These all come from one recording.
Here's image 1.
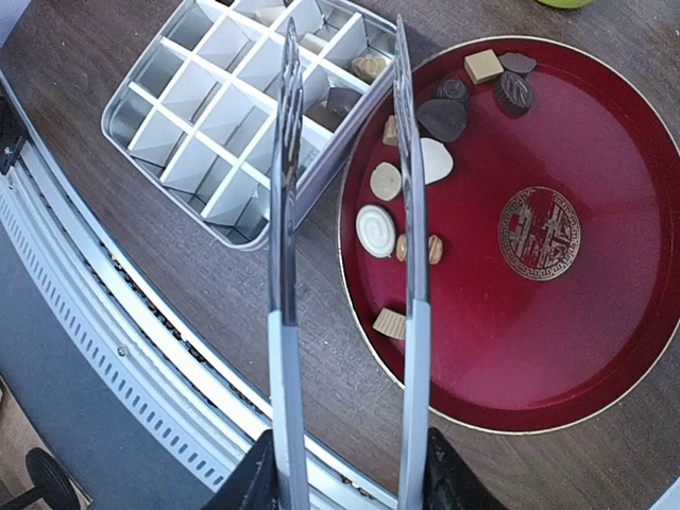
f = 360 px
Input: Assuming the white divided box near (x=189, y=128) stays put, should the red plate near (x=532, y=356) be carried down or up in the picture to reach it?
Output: up
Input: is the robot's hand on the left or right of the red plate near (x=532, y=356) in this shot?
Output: left
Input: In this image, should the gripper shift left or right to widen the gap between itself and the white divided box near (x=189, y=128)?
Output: right
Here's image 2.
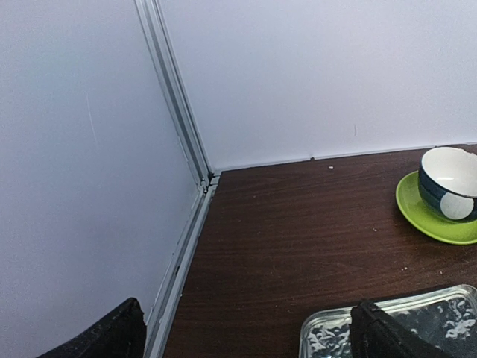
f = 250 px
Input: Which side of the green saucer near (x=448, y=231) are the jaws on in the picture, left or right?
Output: left
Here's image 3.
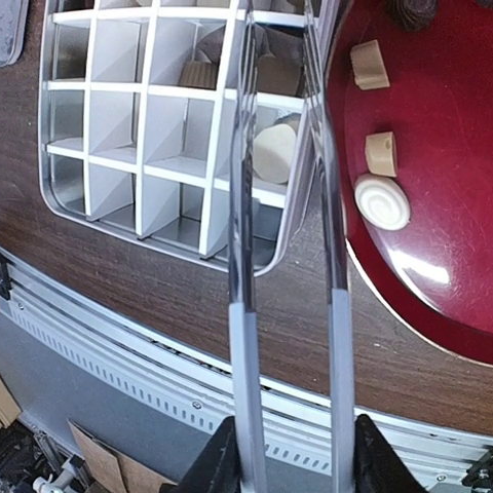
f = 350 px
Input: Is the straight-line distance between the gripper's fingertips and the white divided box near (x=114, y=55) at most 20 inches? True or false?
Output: true
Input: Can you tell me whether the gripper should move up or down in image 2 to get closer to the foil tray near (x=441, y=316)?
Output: down
